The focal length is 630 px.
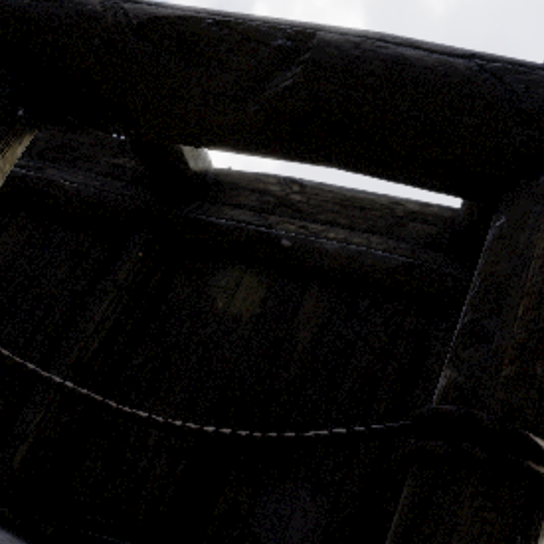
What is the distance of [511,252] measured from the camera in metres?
2.13

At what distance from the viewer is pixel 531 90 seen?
234 centimetres

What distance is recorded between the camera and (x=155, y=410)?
4139 millimetres

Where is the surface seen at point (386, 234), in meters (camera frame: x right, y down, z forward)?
(0.83, -0.24, 4.78)

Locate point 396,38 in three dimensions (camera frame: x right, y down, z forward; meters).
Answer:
(0.45, -0.82, 2.53)

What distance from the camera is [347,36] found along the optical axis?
2527 mm

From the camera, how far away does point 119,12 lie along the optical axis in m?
2.60

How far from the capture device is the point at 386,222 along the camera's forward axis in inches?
191

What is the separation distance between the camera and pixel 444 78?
2386mm

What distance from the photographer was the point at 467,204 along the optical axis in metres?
4.17

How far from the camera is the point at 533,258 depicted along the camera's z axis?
81.7 inches
